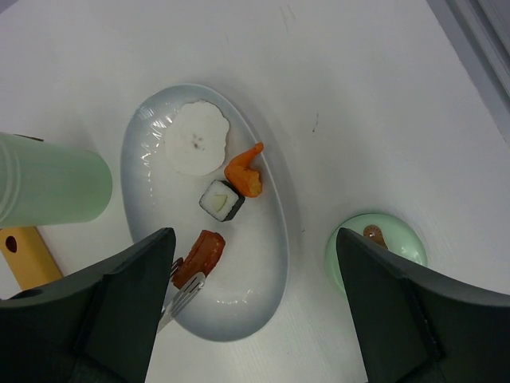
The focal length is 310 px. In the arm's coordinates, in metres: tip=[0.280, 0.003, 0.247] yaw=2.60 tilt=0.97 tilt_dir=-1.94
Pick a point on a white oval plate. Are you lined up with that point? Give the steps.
White oval plate: pixel (255, 279)
Where the gripper would land, going straight down: (305, 225)
Gap right in the picture ≈ -0.061 m
Gap up in the picture ≈ -0.066 m
Picture right, in the arm's axes = (cos(yaw), sin(yaw)) = (cos(2.60), sin(2.60)) = (-0.857, 0.516)
Picture up, in the arm's axes = (-sin(yaw), cos(yaw)) = (-0.516, -0.857)
Move = gap right * picture right + gap up * picture up = -0.061 * (-0.857, 0.516) + (-0.066) * (-0.516, -0.857) = (0.086, 0.025) m
Target = tip + move = (0.280, 0.003) + (0.086, 0.025) = (0.366, 0.028) m
Length of the move = sqrt(0.086^2 + 0.025^2) = 0.090 m
Lined up (within 0.02 m)? 0.090 >= 0.02, so no
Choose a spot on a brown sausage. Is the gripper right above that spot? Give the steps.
Brown sausage: pixel (201, 255)
Where the gripper would land, going straight down: (305, 225)
Gap right in the picture ≈ -0.106 m
Gap up in the picture ≈ -0.031 m
Picture right, in the arm's axes = (cos(yaw), sin(yaw)) = (cos(2.60), sin(2.60)) = (-0.857, 0.516)
Picture up, in the arm's axes = (-sin(yaw), cos(yaw)) = (-0.516, -0.857)
Move = gap right * picture right + gap up * picture up = -0.106 * (-0.857, 0.516) + (-0.031) * (-0.516, -0.857) = (0.107, -0.028) m
Target = tip + move = (0.280, 0.003) + (0.107, -0.028) = (0.387, -0.025) m
Length of the move = sqrt(0.107^2 + (-0.028)^2) = 0.111 m
Lined up (within 0.02 m)? 0.111 >= 0.02, so no
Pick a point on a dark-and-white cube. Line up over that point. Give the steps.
Dark-and-white cube: pixel (221, 199)
Where the gripper would land, going straight down: (305, 225)
Gap right in the picture ≈ -0.094 m
Gap up in the picture ≈ 0.031 m
Picture right, in the arm's axes = (cos(yaw), sin(yaw)) = (cos(2.60), sin(2.60)) = (-0.857, 0.516)
Picture up, in the arm's axes = (-sin(yaw), cos(yaw)) = (-0.516, -0.857)
Move = gap right * picture right + gap up * picture up = -0.094 * (-0.857, 0.516) + 0.031 * (-0.516, -0.857) = (0.065, -0.075) m
Target = tip + move = (0.280, 0.003) + (0.065, -0.075) = (0.345, -0.072) m
Length of the move = sqrt(0.065^2 + (-0.075)^2) = 0.099 m
Lined up to begin with (within 0.02 m)? 0.099 >= 0.02, so no
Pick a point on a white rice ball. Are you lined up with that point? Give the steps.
White rice ball: pixel (196, 137)
Where the gripper would land, going straight down: (305, 225)
Gap right in the picture ≈ -0.129 m
Gap up in the picture ≈ 0.110 m
Picture right, in the arm's axes = (cos(yaw), sin(yaw)) = (cos(2.60), sin(2.60)) = (-0.857, 0.516)
Picture up, in the arm's axes = (-sin(yaw), cos(yaw)) = (-0.516, -0.857)
Move = gap right * picture right + gap up * picture up = -0.129 * (-0.857, 0.516) + 0.110 * (-0.516, -0.857) = (0.054, -0.161) m
Target = tip + move = (0.280, 0.003) + (0.054, -0.161) = (0.334, -0.158) m
Length of the move = sqrt(0.054^2 + (-0.161)^2) = 0.170 m
Lined up (within 0.02 m)? 0.170 >= 0.02, so no
